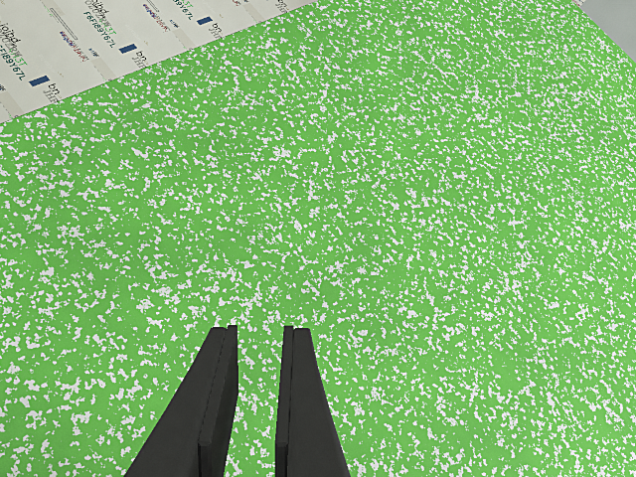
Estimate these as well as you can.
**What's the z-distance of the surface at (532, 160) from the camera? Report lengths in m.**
0.774 metres

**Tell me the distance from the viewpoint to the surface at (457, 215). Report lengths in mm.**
699 millimetres

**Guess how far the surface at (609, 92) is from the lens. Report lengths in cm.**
88.2 centimetres

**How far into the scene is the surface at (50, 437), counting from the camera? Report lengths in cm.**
47.7 centimetres

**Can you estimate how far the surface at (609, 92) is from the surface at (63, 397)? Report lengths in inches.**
27.3 inches

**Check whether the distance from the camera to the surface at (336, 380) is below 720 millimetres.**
Yes

